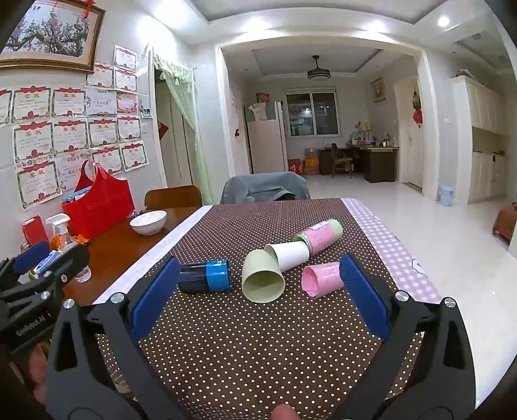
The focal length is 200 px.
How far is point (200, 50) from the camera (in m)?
2.12
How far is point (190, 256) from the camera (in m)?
0.53
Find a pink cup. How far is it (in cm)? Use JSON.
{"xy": [320, 280], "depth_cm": 31.5}
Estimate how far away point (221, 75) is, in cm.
224.8
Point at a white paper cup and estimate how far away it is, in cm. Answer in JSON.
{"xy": [290, 254], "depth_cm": 41.3}
